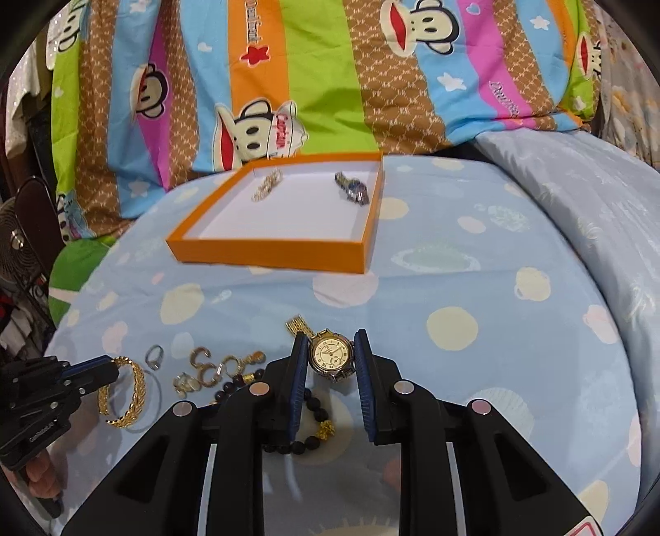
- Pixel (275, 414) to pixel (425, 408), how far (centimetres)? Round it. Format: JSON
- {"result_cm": 5}
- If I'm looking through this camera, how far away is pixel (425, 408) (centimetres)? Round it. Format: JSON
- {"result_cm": 7}
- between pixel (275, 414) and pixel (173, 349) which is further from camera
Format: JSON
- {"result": "pixel (173, 349)"}
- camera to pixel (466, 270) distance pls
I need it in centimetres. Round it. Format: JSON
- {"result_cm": 19}
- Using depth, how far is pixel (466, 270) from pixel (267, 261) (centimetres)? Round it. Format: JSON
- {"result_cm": 17}
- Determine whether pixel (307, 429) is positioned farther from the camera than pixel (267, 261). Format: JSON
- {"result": false}
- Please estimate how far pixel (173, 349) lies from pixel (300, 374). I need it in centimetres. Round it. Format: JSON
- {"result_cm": 15}
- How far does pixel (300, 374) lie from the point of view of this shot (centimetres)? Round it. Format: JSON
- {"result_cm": 9}
